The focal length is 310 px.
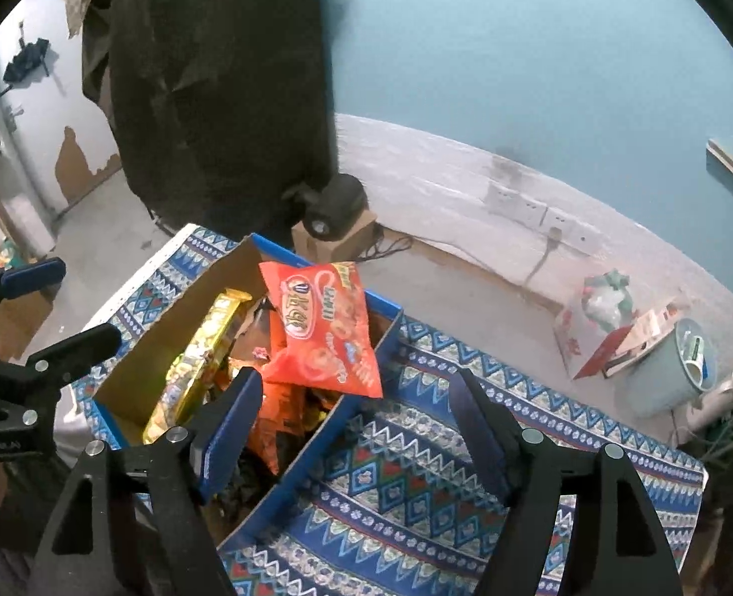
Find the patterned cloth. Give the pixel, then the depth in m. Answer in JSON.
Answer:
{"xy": [420, 471], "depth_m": 0.296}

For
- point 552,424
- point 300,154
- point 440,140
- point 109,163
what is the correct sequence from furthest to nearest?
point 109,163 > point 300,154 > point 440,140 > point 552,424

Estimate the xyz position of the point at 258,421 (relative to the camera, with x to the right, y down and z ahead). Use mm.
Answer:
(-86, 100, 223)

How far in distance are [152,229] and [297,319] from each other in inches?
51.45

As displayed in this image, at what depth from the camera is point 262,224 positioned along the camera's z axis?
82.8 cm

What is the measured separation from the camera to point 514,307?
2.906 ft

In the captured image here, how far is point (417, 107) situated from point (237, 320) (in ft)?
2.26

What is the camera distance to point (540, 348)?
80.1 cm

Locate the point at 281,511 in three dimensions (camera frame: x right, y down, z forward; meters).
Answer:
(-0.091, 0.236, 0.272)

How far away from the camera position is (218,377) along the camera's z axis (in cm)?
30.6

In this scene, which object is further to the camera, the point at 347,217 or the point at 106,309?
the point at 347,217

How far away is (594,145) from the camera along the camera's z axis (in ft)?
1.63

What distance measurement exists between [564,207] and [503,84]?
0.34m

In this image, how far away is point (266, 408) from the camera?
23.1cm

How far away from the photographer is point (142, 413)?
1.001ft

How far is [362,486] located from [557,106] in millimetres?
782

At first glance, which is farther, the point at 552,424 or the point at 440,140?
the point at 440,140

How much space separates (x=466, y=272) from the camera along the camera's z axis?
967 millimetres
